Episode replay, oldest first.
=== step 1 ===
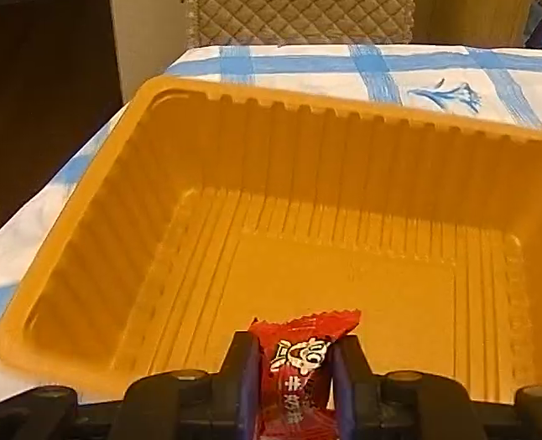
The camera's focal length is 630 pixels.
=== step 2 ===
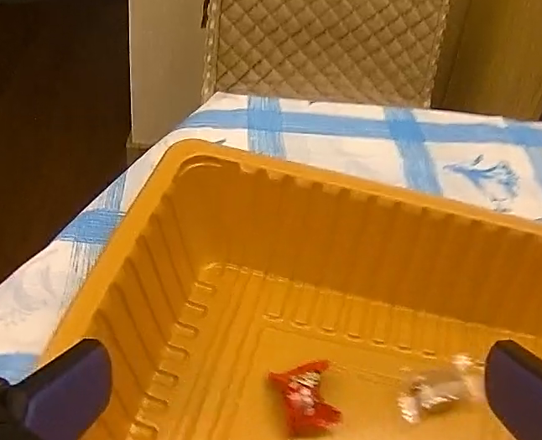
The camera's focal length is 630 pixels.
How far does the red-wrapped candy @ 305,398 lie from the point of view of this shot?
28.4 cm
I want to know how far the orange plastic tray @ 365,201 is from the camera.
33.3 cm
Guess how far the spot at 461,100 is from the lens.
130.4 cm
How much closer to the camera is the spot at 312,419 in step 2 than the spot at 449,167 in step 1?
7.7 cm
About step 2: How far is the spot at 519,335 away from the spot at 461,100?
104.8 cm
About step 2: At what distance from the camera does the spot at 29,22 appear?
213.7 cm
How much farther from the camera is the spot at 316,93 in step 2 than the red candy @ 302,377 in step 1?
100.9 cm
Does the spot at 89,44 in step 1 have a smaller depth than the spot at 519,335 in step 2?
no
